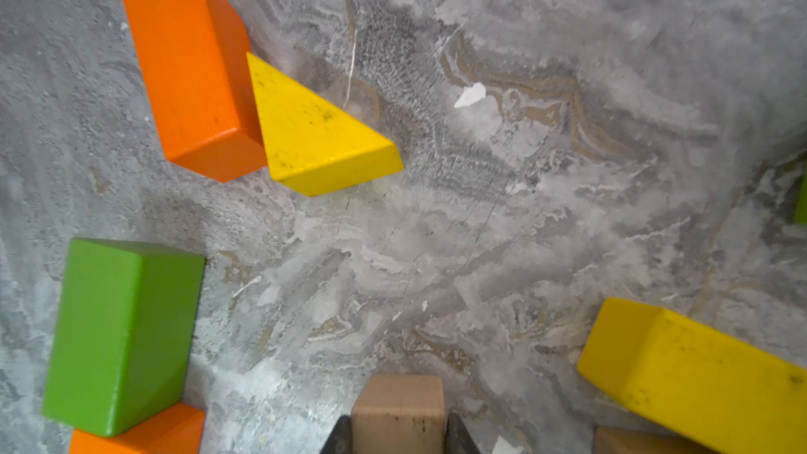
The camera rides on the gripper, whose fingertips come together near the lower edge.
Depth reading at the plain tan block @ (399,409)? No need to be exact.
About 0.08m
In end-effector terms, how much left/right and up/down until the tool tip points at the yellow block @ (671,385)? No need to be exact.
0.07m to the right, 0.02m up
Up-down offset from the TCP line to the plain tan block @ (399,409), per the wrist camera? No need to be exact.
0.02m up
